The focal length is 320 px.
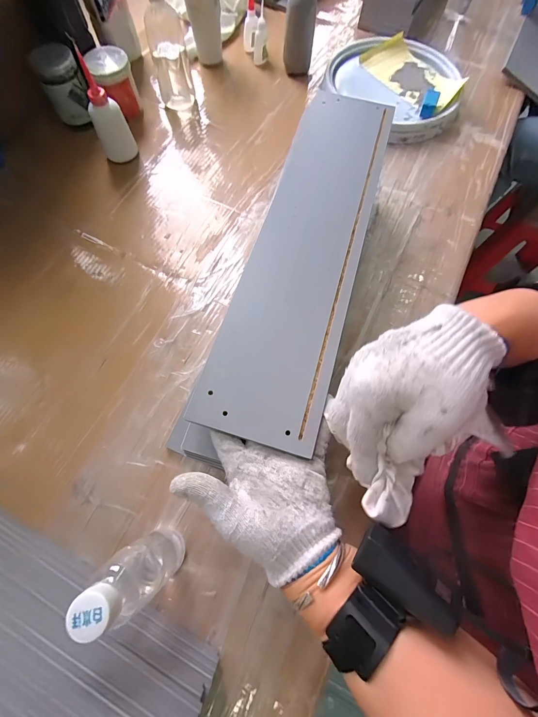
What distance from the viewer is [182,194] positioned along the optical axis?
2.038ft

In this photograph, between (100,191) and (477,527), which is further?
(100,191)

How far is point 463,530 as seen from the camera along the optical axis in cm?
30.8

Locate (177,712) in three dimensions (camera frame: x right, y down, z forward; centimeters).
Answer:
(-7.3, 28.1, 25.0)

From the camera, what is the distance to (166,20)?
592 mm

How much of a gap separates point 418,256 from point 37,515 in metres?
0.715

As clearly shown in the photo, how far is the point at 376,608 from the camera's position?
0.739 ft

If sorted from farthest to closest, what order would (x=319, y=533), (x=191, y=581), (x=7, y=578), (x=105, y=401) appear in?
(x=105, y=401)
(x=191, y=581)
(x=7, y=578)
(x=319, y=533)

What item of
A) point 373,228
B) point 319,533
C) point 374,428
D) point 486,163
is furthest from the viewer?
point 486,163

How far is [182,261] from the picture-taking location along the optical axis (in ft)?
1.872

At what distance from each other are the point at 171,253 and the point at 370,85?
650mm

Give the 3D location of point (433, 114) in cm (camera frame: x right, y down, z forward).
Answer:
(35.0, -52.0, 67.0)

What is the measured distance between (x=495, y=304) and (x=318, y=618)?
26.1cm

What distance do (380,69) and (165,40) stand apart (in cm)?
50.2

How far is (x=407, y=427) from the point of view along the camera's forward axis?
213mm

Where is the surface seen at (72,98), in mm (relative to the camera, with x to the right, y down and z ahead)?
(-389, -515, 623)

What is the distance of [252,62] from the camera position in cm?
79.0

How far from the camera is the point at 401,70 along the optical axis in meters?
0.758

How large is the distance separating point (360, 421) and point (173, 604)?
34.3 centimetres

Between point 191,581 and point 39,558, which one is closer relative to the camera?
point 39,558

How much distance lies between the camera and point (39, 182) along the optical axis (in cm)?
66.3

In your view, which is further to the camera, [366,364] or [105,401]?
[105,401]

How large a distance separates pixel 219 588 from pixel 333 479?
0.644ft
